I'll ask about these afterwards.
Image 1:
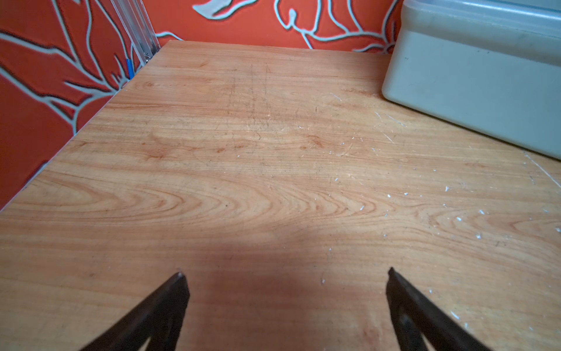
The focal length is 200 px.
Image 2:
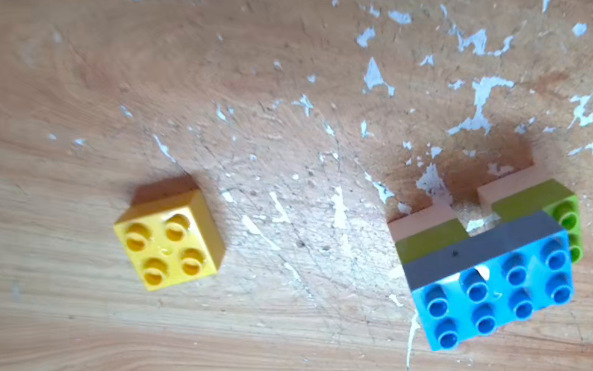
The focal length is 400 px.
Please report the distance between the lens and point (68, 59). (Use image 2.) roughly 184mm
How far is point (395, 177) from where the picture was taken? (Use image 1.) roughly 210mm
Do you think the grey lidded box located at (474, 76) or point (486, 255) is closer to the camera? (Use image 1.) point (486, 255)
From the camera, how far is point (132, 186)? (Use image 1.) roughly 196mm
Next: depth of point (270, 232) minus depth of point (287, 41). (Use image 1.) roughly -240mm
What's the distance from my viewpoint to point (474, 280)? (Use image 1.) roughly 153mm
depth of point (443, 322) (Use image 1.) roughly 65mm
